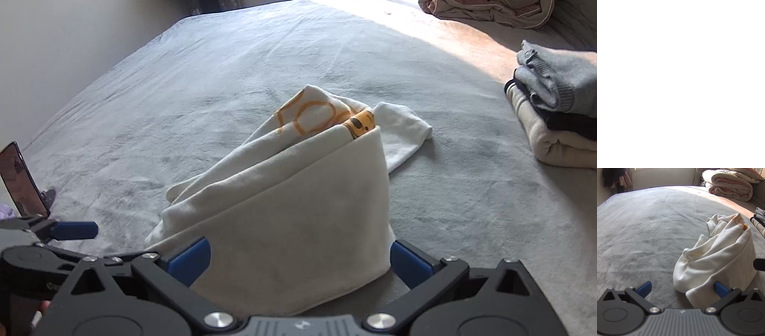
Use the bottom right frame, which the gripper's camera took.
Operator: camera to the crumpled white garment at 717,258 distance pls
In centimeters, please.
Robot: The camera is 15.3 centimeters from the crumpled white garment at 717,258.
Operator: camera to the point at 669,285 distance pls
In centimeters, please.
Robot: The camera is 18.8 centimeters from the point at 669,285.
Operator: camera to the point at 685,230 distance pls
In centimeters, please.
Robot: The camera is 33.1 centimeters from the point at 685,230.
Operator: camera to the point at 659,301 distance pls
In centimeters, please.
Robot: The camera is 16.5 centimeters from the point at 659,301.
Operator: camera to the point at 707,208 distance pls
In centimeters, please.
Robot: The camera is 50.1 centimeters from the point at 707,208.
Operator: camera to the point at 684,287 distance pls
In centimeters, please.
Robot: The camera is 16.1 centimeters from the point at 684,287.
